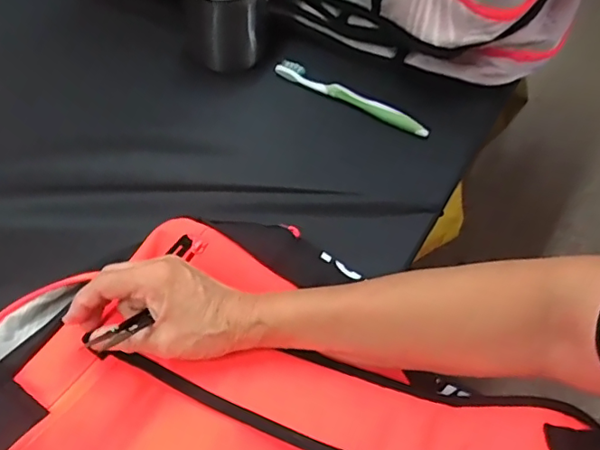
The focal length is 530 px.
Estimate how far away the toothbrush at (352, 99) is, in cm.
58.7
